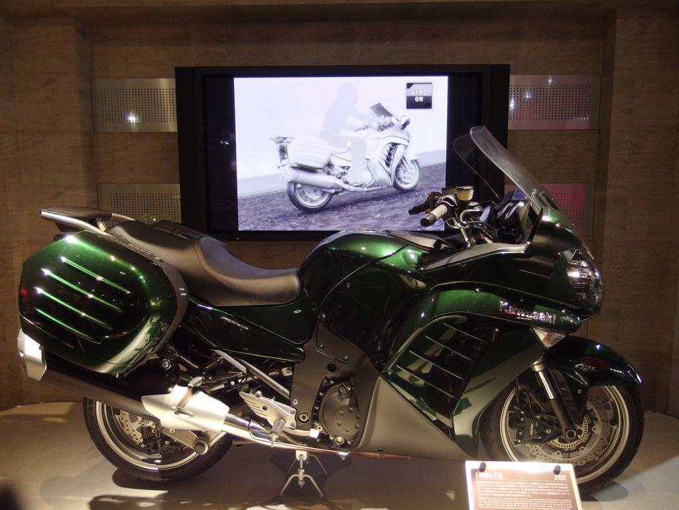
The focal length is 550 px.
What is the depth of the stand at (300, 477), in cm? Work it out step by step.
Endpoints: (295, 450), (323, 497)
True span ~ 21.4 cm
Apparent span = sqrt((323 - 295)**2 + (497 - 450)**2) = 55 px
Depth = focal length * true span / apparent span = 550 * 21.4 / 55 = 214.0 cm
